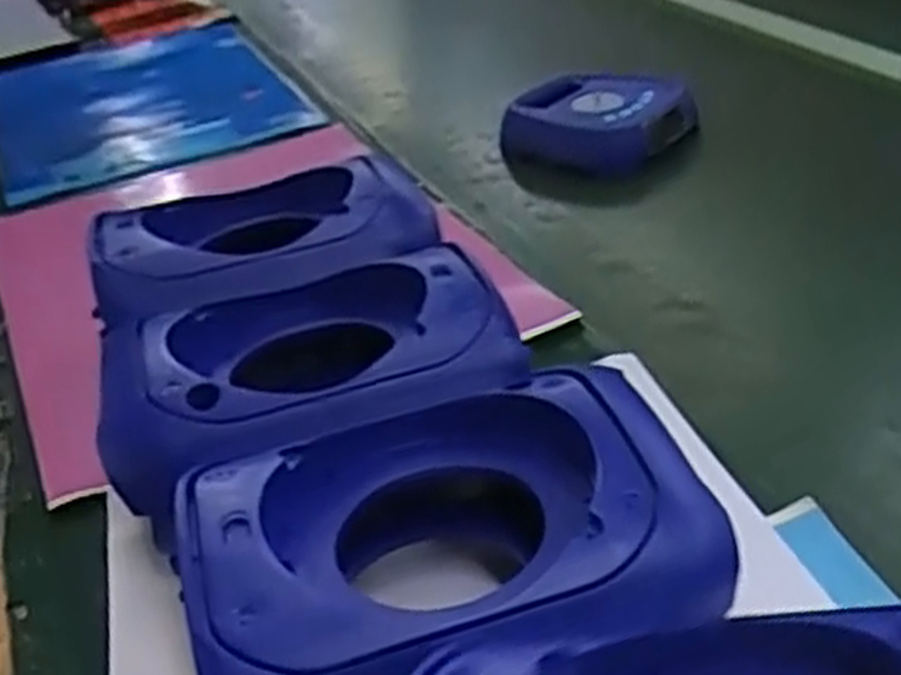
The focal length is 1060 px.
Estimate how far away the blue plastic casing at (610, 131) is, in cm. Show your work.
Edges: (500, 125), (698, 125)
True size ≈ 20.2 cm
Apparent size = 698 - 500 = 198 px
Depth = focal length · true size / apparent size = 1060 · 20.2 / 198 = 108.1 cm
